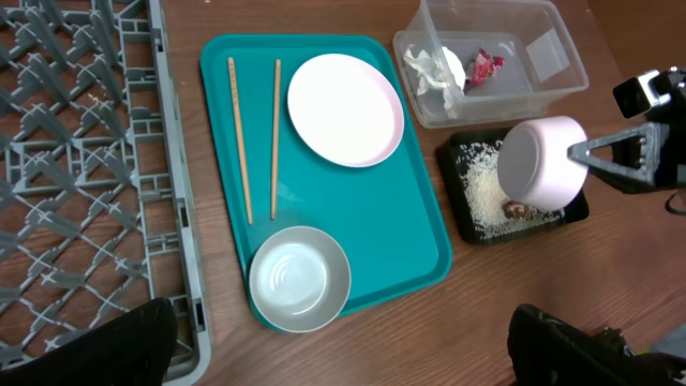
Operator: What's the camera's distance to the surface at (x=392, y=20) (centimeters)?
Robot: 63.6
Operator: How far is the surface at (x=281, y=222) from where the picture was taken (centimeters)?
Robot: 45.9
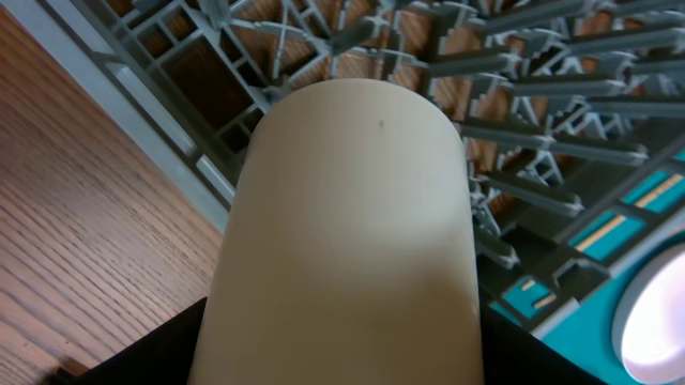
Operator: What's the camera's distance to the surface at (x=558, y=273) (centimeters)?
Robot: 24.4
Operator: How far is the surface at (x=615, y=136) from where the picture was taken (centimeters)?
Robot: 30.4
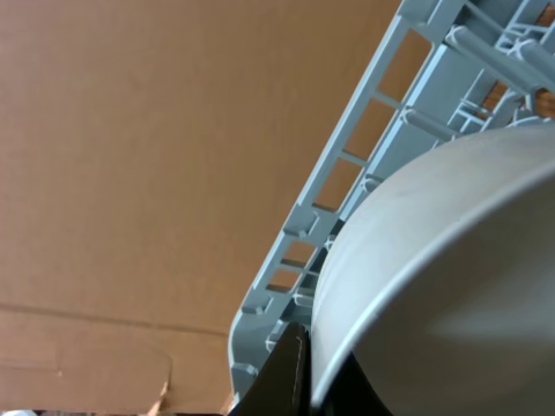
Operator: What's the camera's distance to the surface at (x=278, y=356) (centimeters)?
Robot: 7.5
Operator: How far is the surface at (x=215, y=82) from where the picture was taken (centimeters)?
Robot: 34.7
